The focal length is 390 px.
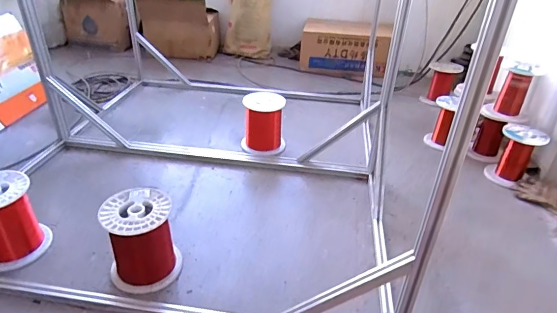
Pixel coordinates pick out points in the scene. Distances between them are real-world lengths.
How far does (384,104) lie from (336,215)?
45.9cm

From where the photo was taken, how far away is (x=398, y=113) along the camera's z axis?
2.440m

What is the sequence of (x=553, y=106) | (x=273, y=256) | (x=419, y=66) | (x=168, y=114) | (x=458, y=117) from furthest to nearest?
(x=419, y=66) > (x=168, y=114) > (x=553, y=106) > (x=273, y=256) > (x=458, y=117)

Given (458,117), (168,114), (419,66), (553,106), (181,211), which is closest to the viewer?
(458,117)

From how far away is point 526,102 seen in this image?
70.28 inches

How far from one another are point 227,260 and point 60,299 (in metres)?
0.483

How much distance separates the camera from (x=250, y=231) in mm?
1350

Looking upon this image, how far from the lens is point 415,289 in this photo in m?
0.855

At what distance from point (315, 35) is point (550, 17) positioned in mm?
1313

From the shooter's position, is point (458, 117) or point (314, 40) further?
point (314, 40)

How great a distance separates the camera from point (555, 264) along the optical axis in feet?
4.006

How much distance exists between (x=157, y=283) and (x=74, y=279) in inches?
10.14

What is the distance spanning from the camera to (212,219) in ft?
4.582

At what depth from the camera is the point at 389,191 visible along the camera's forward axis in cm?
160.6

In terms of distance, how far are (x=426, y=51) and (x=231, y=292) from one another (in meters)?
1.907

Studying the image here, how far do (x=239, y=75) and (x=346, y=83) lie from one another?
2.441 feet

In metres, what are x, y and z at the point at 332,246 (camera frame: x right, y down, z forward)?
(0.180, 0.303, 1.297)

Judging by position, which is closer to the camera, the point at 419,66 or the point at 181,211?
the point at 181,211

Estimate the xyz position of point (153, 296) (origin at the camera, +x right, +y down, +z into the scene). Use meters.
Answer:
(-0.357, 0.399, 1.087)

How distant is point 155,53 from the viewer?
2.420 meters

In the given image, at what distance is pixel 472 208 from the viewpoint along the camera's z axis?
1.444 metres

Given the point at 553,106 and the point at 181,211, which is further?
the point at 553,106

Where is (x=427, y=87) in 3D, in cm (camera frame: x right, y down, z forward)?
(90.0, -41.7, 235.3)
